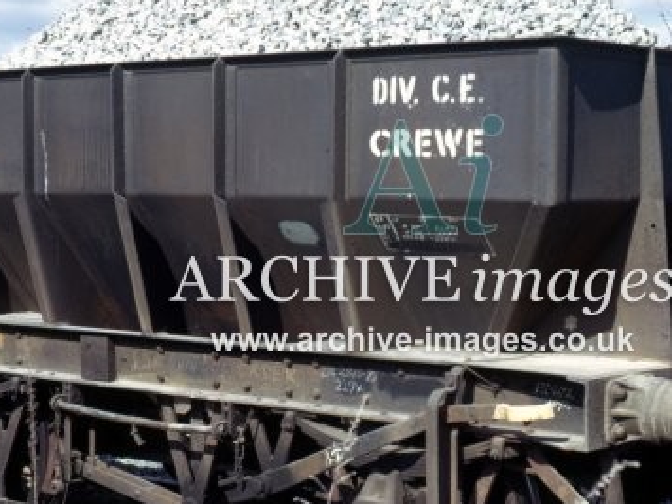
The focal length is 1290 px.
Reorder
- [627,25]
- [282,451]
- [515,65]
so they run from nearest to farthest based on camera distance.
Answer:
[515,65] → [282,451] → [627,25]

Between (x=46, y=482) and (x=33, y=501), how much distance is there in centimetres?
18

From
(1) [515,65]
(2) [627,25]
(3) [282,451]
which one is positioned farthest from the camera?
(2) [627,25]

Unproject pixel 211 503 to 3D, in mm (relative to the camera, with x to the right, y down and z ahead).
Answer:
(-717, 1445, 7533)

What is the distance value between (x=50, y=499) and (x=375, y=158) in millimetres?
3758

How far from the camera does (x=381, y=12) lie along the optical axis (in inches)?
336

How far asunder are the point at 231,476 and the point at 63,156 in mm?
2186

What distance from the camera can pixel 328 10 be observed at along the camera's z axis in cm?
883

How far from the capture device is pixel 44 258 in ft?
26.8

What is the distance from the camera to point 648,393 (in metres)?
5.84

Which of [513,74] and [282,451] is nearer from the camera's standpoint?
[513,74]

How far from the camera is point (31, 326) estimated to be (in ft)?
27.0

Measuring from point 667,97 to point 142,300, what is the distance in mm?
3203

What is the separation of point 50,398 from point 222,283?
5.78 ft

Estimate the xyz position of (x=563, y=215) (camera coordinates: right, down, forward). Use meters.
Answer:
(1.06, -0.17, 5.99)

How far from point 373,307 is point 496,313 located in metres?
0.70

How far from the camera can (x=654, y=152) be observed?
6260 mm

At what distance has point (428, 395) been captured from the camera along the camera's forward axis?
6.34 m

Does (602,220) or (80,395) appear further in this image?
(80,395)

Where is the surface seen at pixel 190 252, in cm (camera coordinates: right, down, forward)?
(-83, 1, 742)

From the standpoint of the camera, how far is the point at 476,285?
6368mm

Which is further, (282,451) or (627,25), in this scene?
(627,25)

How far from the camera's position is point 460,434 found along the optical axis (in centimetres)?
623
